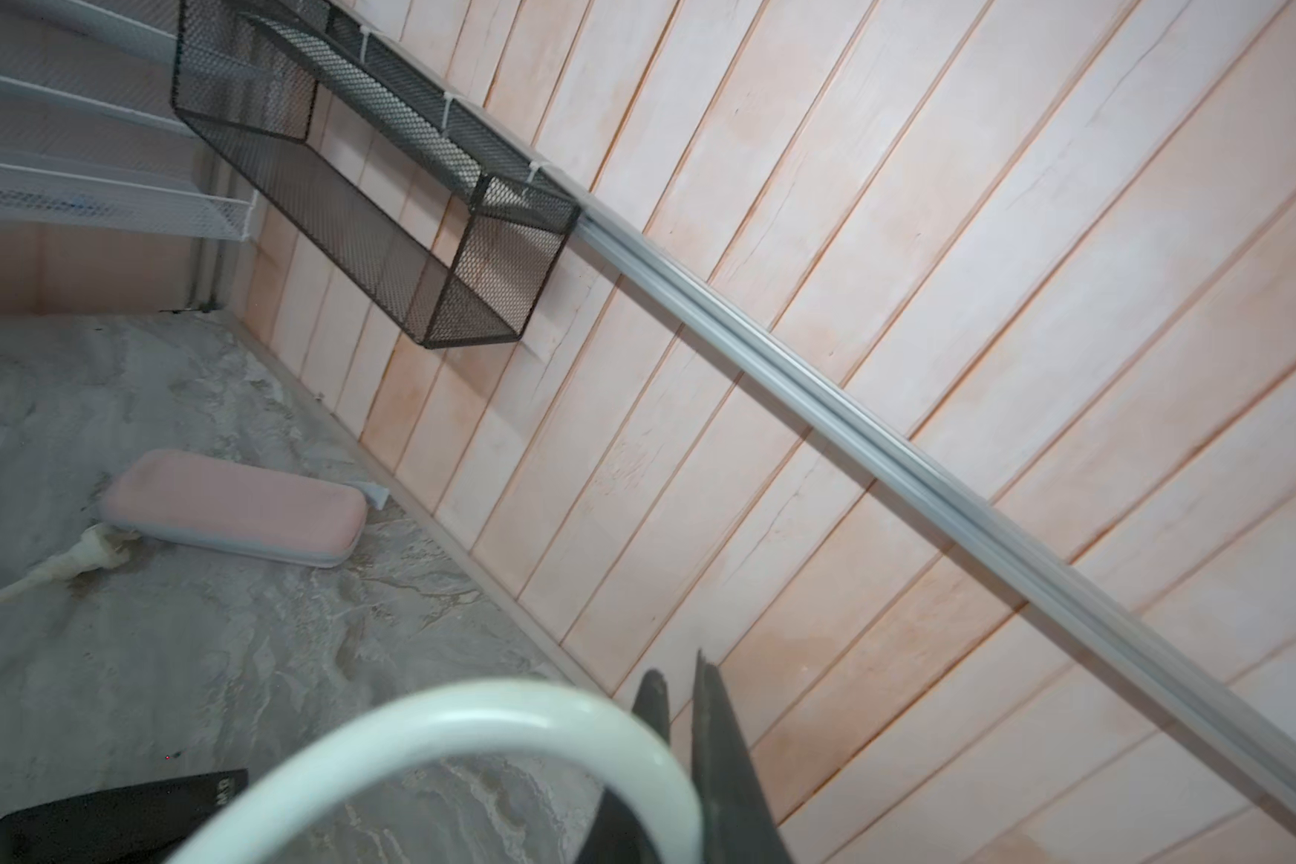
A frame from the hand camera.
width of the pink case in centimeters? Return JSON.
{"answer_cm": 7.2}
